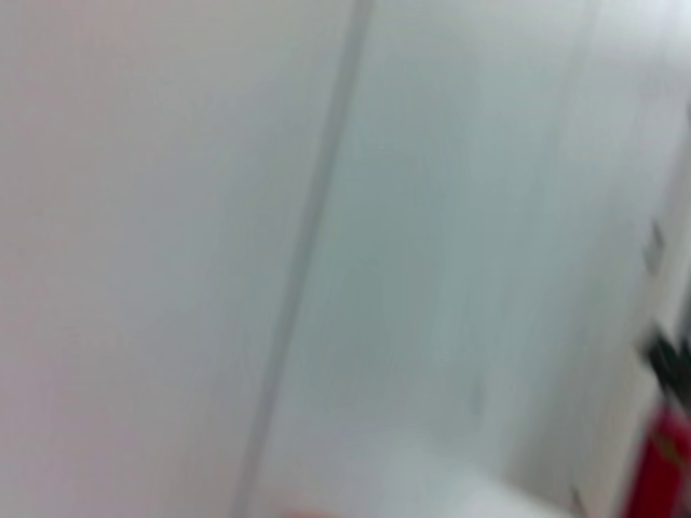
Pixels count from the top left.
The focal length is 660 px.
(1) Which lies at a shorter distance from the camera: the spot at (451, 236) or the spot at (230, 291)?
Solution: the spot at (230, 291)
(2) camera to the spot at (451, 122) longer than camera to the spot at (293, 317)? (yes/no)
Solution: yes
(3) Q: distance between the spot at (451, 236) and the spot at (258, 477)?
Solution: approx. 29.8 centimeters
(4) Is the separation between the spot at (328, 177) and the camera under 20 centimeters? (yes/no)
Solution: no
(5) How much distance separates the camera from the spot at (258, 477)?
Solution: approx. 47.7 centimeters
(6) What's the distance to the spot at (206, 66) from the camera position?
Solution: approx. 32.5 centimeters
